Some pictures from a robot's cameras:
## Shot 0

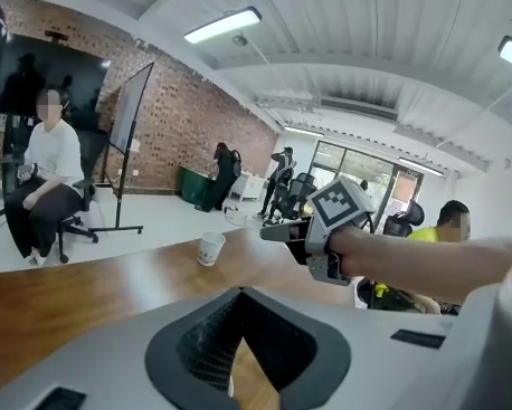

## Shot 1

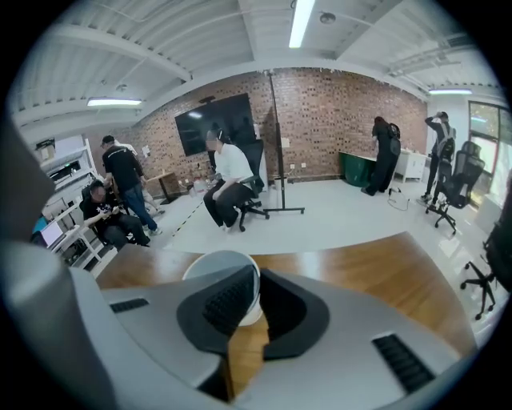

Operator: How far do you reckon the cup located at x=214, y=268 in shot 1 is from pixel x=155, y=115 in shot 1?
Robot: around 3.95 metres
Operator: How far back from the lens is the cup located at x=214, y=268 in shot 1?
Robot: around 0.12 metres
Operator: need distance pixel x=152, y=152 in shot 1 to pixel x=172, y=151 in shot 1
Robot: around 0.77 metres
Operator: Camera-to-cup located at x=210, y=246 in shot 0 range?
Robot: around 0.46 metres
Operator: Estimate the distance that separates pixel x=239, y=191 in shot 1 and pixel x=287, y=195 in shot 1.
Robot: around 1.13 metres
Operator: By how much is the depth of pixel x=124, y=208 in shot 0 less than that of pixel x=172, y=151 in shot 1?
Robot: 0.66 metres
